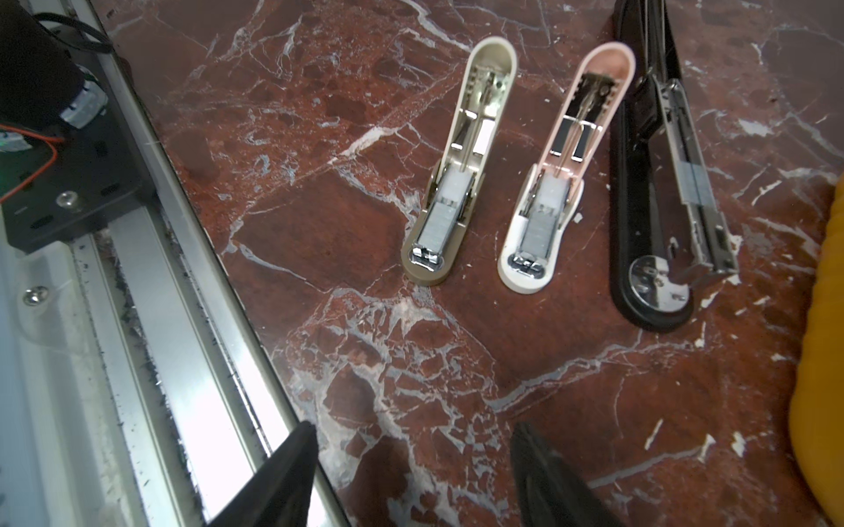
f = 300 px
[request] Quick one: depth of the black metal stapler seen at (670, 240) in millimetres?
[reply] 140 millimeters.
